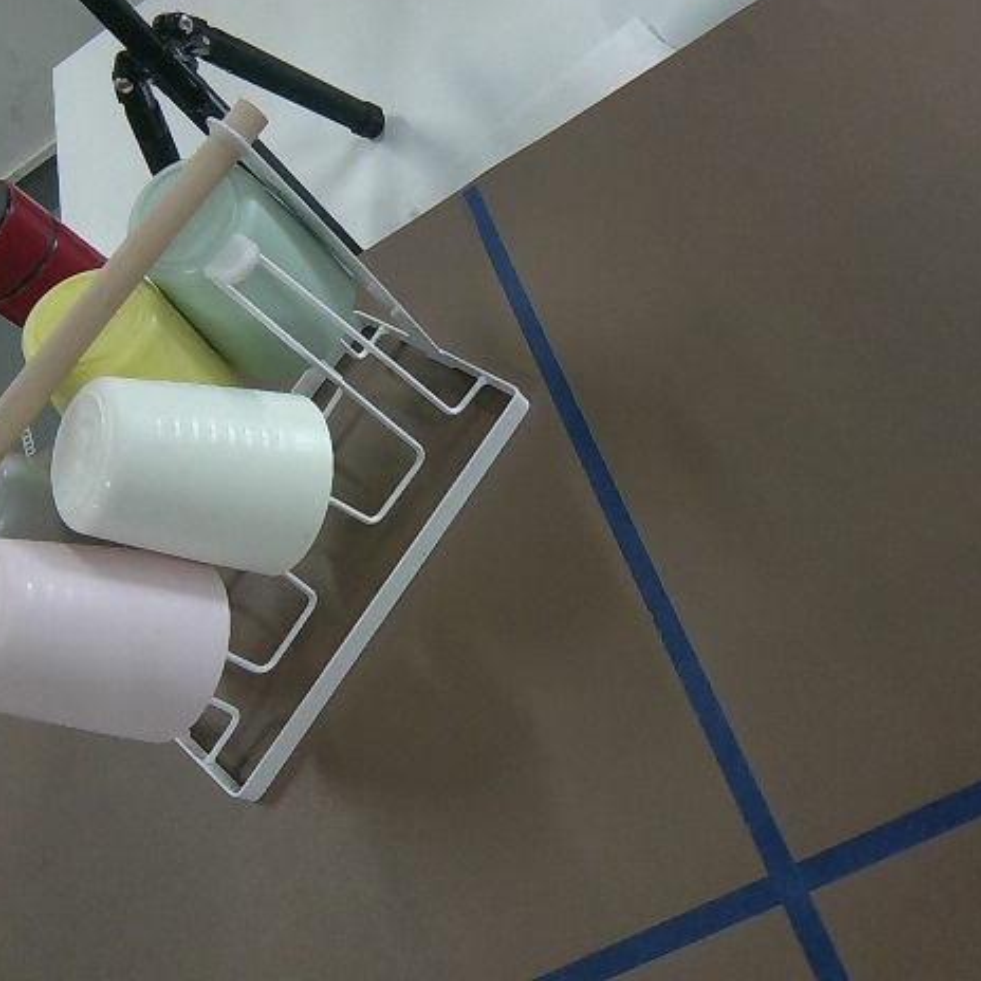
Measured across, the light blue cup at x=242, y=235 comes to 85mm.
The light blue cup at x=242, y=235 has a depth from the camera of 374mm.
